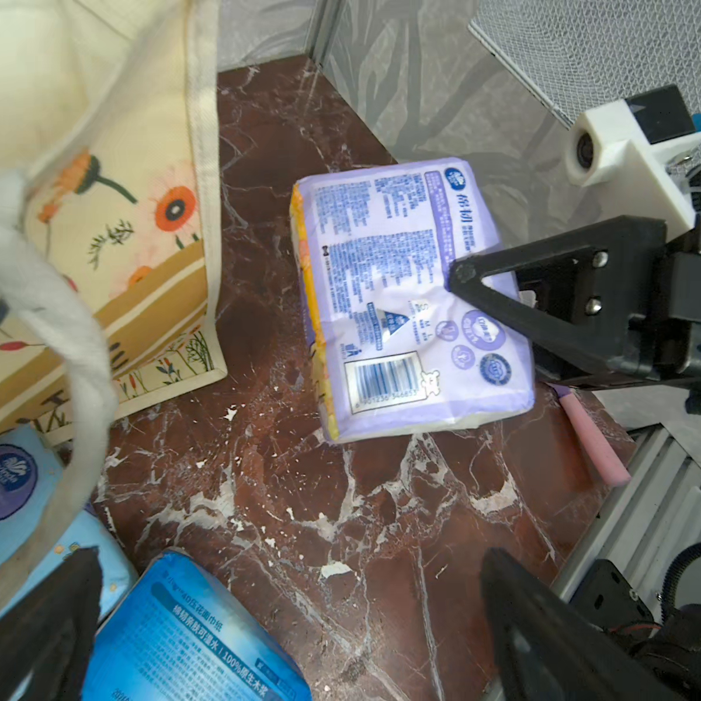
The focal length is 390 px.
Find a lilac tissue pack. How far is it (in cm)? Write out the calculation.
Pixel: (419, 366)
Opposite edges: (393, 165), (431, 431)
Size in pixels = √((431 − 393)² + (431 − 165)²) = 269 px
Physical size ≈ 13.6 cm
Distance = focal length × physical size / size in pixels = 390 × 13.6 / 269 = 19.7 cm
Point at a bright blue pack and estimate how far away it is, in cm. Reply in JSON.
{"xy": [181, 646], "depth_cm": 23.9}
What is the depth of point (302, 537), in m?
0.348
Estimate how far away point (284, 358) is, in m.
0.411
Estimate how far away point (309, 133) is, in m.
0.559
